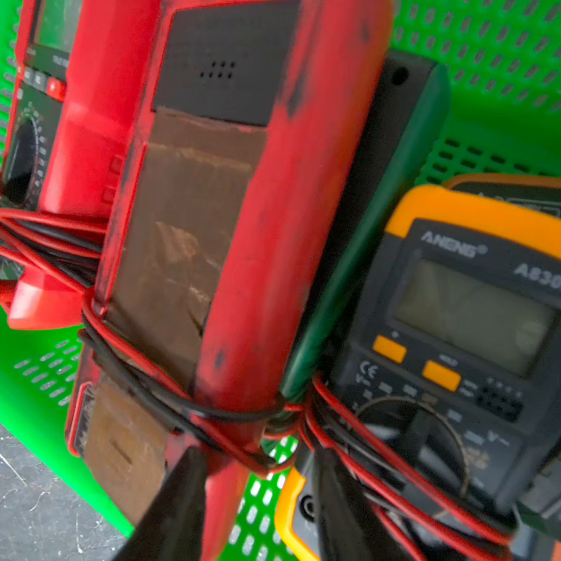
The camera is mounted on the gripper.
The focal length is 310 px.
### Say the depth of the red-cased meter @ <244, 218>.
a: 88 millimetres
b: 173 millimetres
a

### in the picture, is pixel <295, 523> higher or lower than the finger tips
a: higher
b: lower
b

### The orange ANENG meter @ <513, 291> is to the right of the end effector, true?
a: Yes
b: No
a

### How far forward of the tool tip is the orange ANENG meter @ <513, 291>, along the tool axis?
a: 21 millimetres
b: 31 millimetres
a

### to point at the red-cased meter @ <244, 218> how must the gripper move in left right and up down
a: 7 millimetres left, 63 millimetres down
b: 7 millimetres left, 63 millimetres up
b

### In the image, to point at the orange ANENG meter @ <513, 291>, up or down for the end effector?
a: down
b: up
b

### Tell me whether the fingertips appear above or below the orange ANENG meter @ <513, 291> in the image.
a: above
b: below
b

